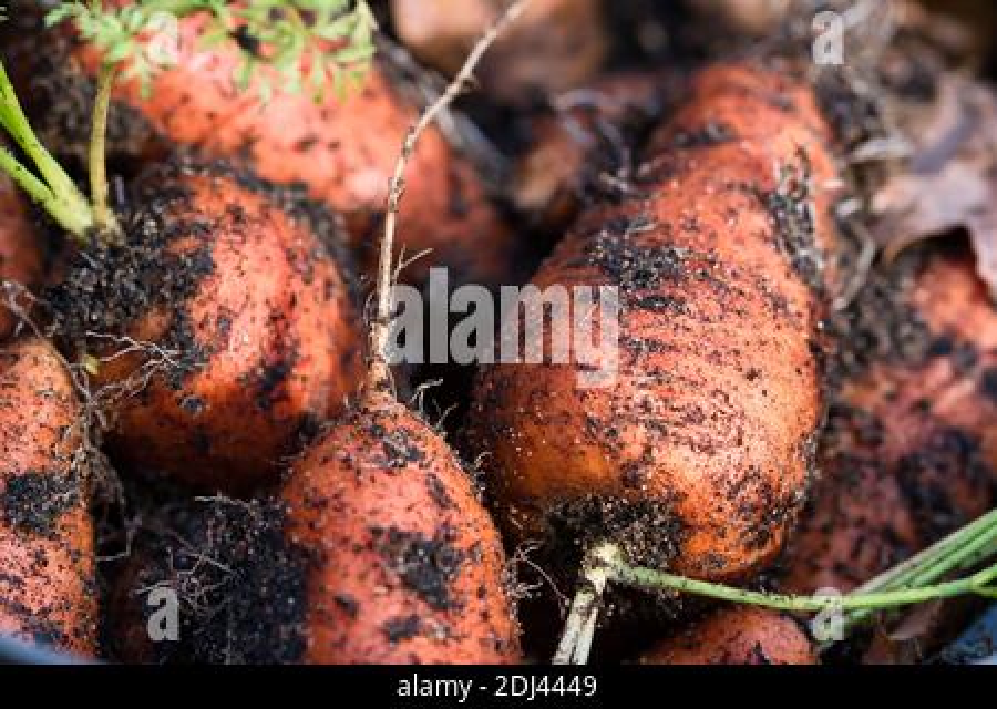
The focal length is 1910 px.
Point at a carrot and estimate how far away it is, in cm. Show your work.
Pixel: (685, 344)
Opposite edges: (614, 539), (783, 74)
Apparent span = sqrt((783 - 614)**2 + (539 - 74)**2) = 495 px
Real span ~ 9.5 cm
Distance = focal length * real span / apparent span = 1910 * 9.5 / 495 = 36.7 cm
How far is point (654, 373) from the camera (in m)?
0.357
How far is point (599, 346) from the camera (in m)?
0.361
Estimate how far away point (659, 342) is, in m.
0.361
